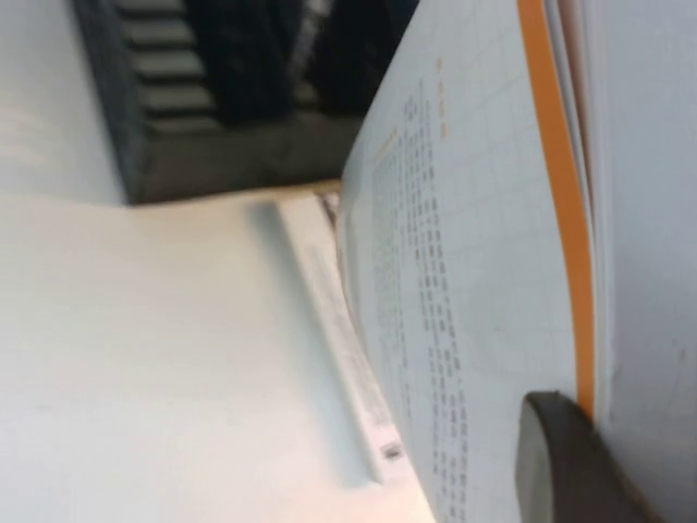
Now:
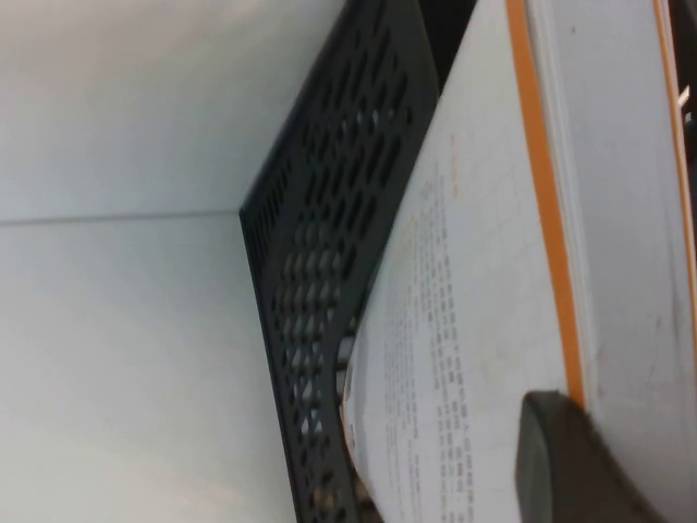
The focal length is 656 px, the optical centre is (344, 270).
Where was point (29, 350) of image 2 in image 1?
out of view
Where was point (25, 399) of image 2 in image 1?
out of view
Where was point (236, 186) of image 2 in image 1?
out of view
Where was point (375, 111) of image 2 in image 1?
out of view
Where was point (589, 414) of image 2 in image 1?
on the gripper
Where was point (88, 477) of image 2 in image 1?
out of view
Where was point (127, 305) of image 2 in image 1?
out of view
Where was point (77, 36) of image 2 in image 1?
out of view
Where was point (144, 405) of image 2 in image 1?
out of view
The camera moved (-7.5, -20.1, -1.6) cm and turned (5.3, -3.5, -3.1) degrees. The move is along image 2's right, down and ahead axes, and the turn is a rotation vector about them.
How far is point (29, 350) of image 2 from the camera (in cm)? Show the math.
In image 1: out of view, so can't triangulate
Depth ≈ 43.6 cm
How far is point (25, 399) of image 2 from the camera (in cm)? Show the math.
In image 1: out of view, so can't triangulate
Depth ≈ 42.4 cm
